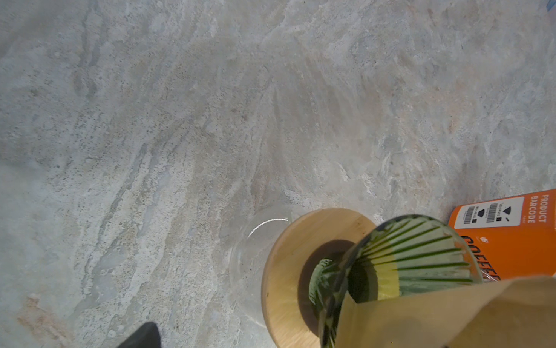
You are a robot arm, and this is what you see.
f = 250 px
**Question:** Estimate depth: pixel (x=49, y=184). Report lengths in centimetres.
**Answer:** About 22.3cm.

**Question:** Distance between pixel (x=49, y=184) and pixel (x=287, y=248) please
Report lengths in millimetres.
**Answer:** About 216mm.

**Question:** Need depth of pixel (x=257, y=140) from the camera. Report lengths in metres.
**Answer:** About 0.291m.

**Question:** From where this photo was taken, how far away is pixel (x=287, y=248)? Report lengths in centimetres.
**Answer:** About 15.4cm.

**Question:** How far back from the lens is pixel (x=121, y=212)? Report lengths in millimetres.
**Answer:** About 237mm.

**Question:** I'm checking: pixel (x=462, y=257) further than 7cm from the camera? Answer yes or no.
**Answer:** Yes.

